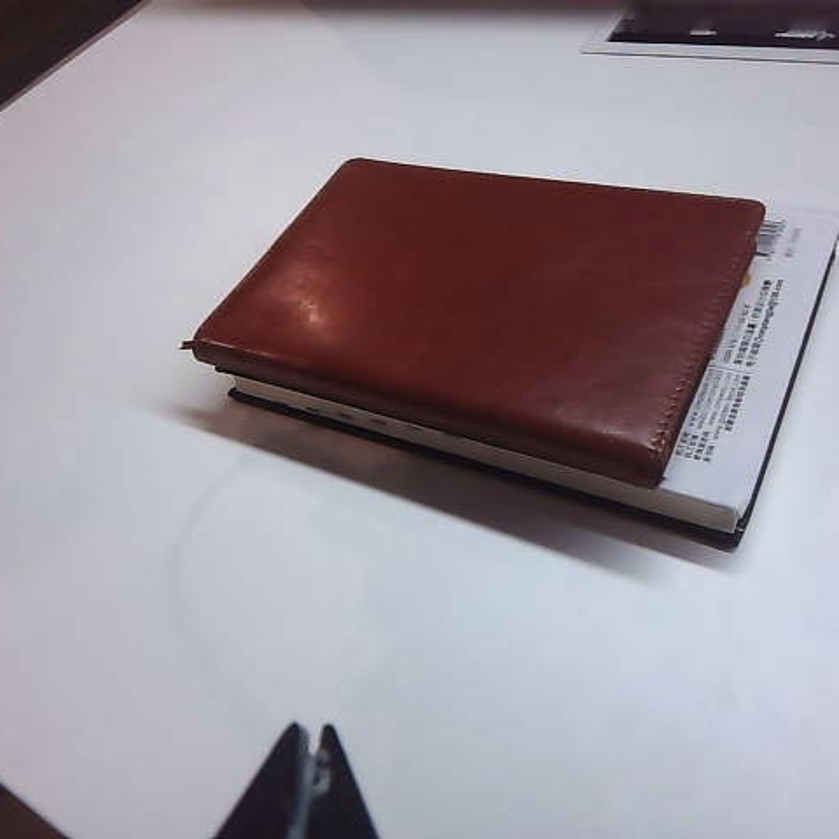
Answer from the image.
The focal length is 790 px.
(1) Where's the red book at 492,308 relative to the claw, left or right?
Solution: right
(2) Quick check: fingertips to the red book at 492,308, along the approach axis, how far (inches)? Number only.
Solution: 9.8
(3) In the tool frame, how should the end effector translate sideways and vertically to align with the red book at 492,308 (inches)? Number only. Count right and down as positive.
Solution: 2.0, 2.1
